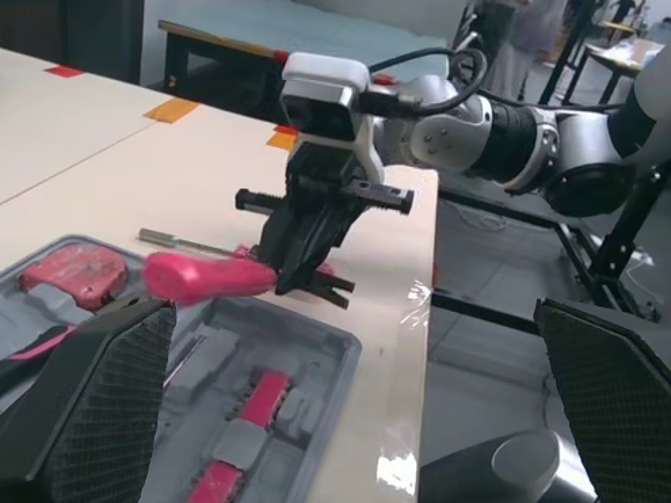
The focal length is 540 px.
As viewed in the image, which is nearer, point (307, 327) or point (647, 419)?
point (647, 419)

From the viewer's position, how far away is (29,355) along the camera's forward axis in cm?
29.0

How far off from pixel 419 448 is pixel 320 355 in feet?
0.292

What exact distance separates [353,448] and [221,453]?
0.285 feet

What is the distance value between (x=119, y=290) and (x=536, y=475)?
0.348 meters

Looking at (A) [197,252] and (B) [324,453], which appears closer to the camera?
(B) [324,453]

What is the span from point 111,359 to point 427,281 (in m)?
0.452

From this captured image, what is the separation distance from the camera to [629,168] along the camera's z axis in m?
0.420

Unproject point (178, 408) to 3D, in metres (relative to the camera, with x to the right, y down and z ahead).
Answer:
(-0.088, 0.089, 0.294)

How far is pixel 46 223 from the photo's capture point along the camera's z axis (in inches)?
17.70

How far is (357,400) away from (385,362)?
50mm

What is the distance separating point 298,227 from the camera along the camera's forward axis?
0.314m

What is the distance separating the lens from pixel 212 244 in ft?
1.565

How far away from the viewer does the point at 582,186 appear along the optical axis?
424mm

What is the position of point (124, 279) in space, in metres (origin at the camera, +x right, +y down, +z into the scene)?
(-0.153, 0.020, 0.381)

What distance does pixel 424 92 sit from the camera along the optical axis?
1.277 feet

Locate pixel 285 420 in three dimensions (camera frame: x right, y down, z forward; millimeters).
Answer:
(-28, 97, 301)

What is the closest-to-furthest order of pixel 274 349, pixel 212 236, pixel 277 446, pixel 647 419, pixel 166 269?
pixel 647 419
pixel 166 269
pixel 277 446
pixel 274 349
pixel 212 236

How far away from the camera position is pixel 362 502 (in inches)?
11.25

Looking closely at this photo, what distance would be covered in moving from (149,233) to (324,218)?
209 mm

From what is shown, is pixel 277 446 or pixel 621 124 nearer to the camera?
pixel 277 446

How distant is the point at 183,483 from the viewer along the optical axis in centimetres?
25.5

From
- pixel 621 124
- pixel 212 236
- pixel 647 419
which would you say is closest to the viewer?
pixel 647 419
